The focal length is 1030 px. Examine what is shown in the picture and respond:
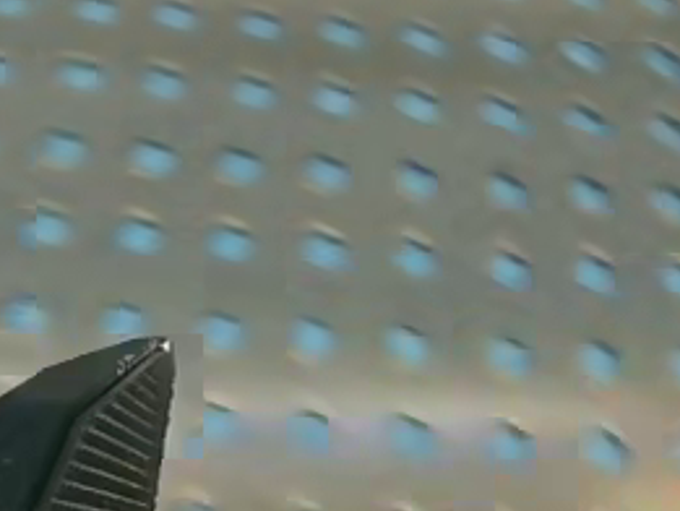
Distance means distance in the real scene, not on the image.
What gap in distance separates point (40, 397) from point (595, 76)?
0.587 ft

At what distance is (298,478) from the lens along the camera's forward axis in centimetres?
18.9

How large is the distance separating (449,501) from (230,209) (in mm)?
73

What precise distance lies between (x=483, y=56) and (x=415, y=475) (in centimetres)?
9.7

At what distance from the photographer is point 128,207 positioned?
21.0cm

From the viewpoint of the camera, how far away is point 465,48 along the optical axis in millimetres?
233

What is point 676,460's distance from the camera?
0.196m

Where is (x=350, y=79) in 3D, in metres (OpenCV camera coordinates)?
(0.002, -0.039, 0.228)

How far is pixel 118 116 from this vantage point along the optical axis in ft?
0.719

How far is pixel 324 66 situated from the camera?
229mm

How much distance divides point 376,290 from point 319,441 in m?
0.033

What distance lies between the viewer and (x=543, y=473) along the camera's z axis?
19.3cm

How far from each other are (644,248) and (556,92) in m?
0.041

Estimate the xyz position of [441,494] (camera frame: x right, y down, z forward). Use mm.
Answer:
(19, 44, 190)

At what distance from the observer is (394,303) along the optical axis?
206 mm

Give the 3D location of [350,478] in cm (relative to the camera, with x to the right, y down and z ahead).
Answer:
(0.2, 4.1, 19.0)

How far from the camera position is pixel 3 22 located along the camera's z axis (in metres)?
0.226
